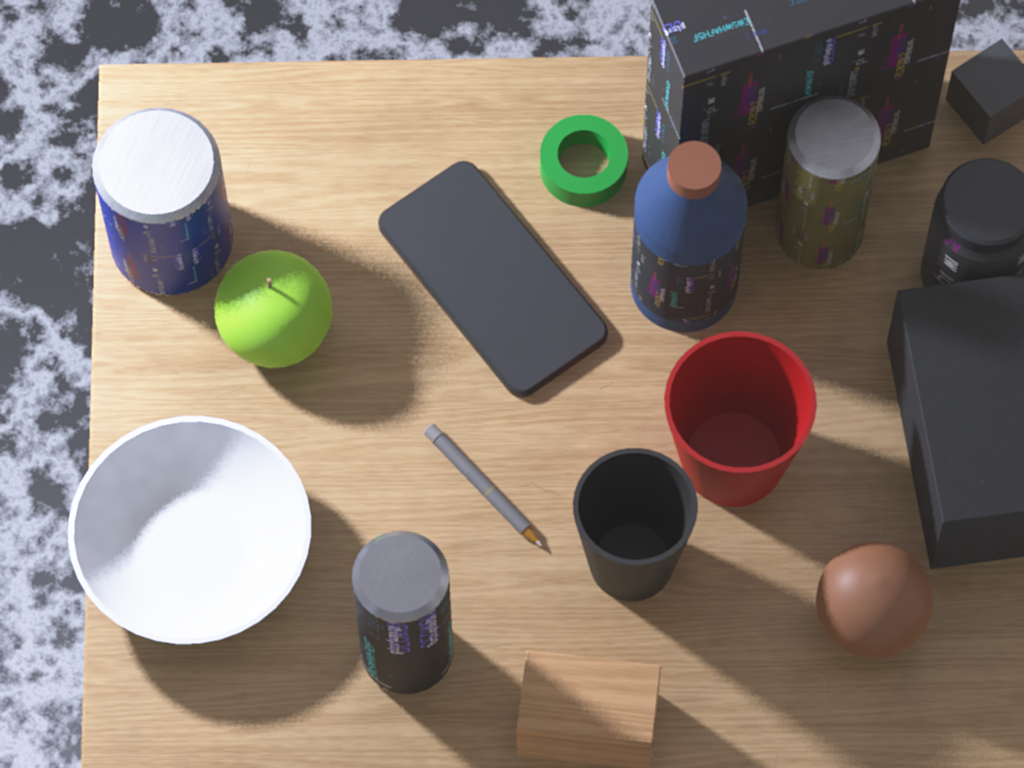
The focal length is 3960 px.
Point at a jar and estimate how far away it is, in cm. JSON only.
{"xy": [976, 225], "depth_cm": 226.8}
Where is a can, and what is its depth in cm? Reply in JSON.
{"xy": [163, 200], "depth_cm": 227.2}
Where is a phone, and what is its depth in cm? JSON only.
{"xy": [493, 278], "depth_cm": 236.4}
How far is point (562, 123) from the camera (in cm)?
239.1
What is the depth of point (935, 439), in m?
2.25
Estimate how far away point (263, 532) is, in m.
2.30
